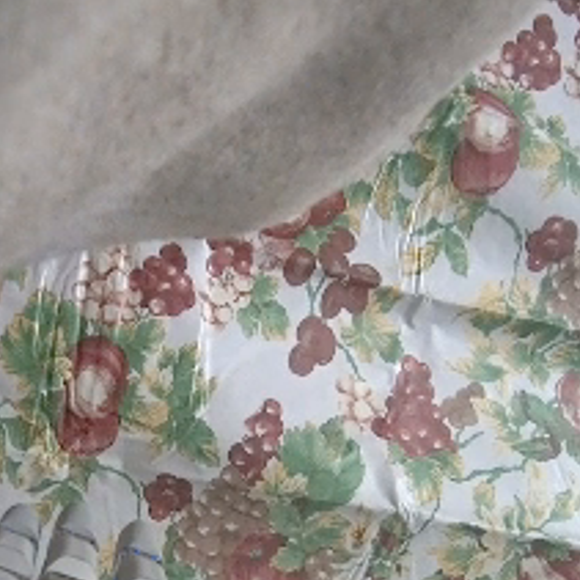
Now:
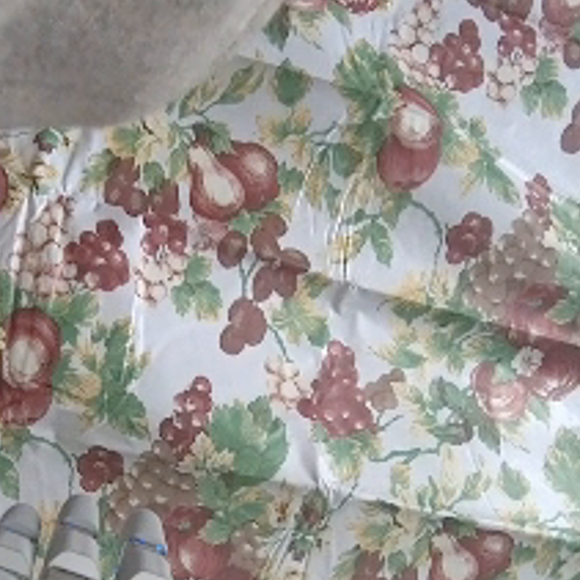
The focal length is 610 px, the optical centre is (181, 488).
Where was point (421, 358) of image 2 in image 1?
[502, 371]
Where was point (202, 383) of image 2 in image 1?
[272, 406]
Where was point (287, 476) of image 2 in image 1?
[363, 501]
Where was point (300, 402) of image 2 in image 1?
[374, 422]
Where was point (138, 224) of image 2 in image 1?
[203, 246]
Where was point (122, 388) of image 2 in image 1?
[190, 414]
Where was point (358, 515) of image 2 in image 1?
[440, 539]
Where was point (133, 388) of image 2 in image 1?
[201, 414]
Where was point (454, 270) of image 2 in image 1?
[536, 277]
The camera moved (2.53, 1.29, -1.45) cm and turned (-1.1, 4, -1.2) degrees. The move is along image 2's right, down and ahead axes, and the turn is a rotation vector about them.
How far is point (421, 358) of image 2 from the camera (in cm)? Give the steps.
Match in image 1: (502, 371)
Lens distortion: small, but non-square pixels can throw off triangulation
Depth ≈ 62.8 cm
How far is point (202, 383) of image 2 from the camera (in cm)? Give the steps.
Match in image 1: (272, 406)
Lens distortion: small, but non-square pixels can throw off triangulation
Depth ≈ 55.9 cm
